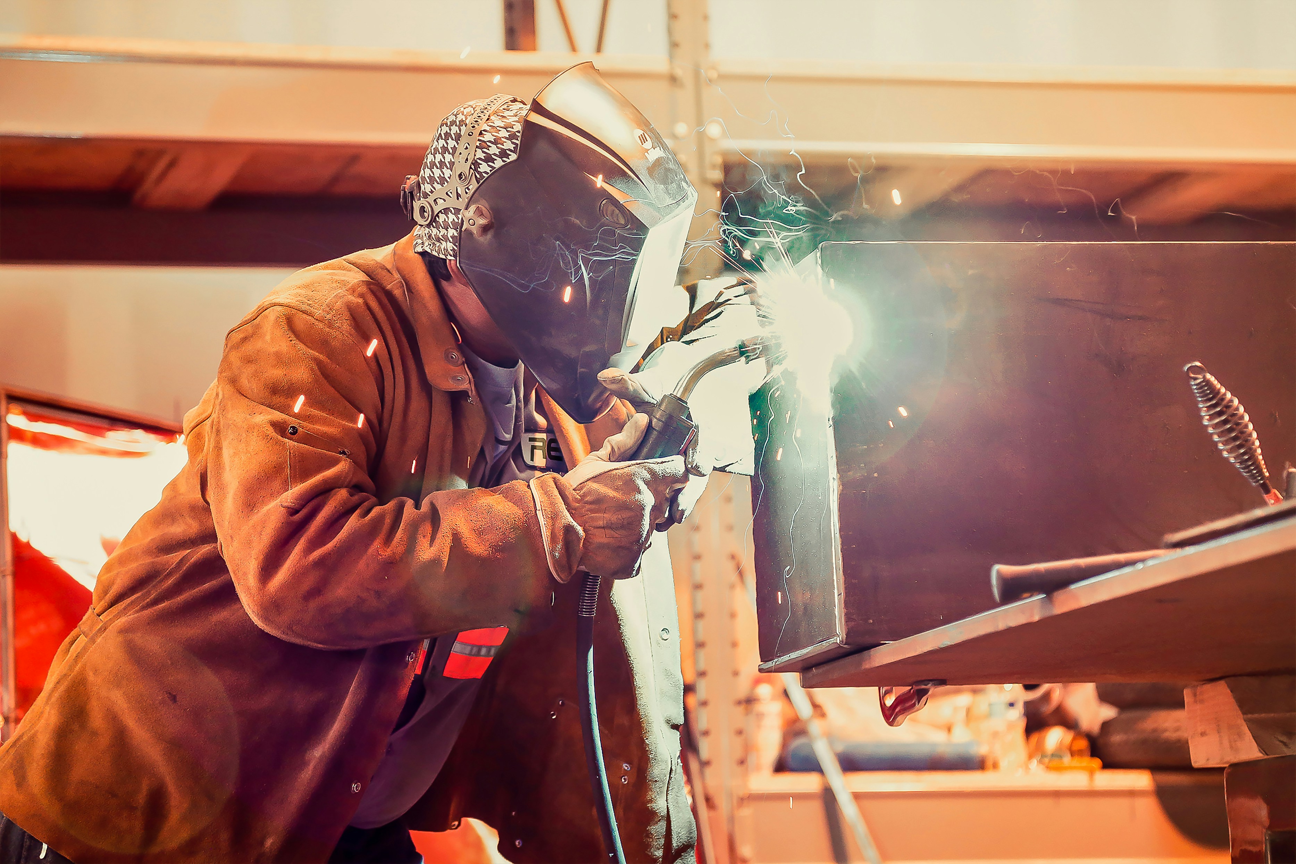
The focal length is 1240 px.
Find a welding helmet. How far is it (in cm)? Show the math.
Pixel: (555, 222)
Endpoints: (524, 102), (596, 416)
Size in pixels = sqrt((596 - 524)**2 + (416 - 102)**2) = 322 px
Actual size ~ 30.5 cm
Distance from the camera = focal length * actual size / size in pixels = 1240 * 30.5 / 322 = 117.5 cm
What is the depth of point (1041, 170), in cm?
151.6
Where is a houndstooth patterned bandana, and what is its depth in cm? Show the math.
Pixel: (481, 162)
Endpoints: (417, 252), (502, 93)
Size in pixels = sqrt((502 - 417)**2 + (252 - 93)**2) = 180 px
Actual size ~ 17.3 cm
Distance from the camera = focal length * actual size / size in pixels = 1240 * 17.3 / 180 = 119.2 cm
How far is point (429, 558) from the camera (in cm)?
105.0
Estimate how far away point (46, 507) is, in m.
1.330
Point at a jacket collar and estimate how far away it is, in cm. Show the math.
Pixel: (429, 319)
Endpoints: (399, 241), (455, 389)
Size in pixels = sqrt((455 - 399)**2 + (389 - 241)**2) = 158 px
Actual size ~ 15.2 cm
Distance from the camera = focal length * actual size / size in pixels = 1240 * 15.2 / 158 = 119.3 cm
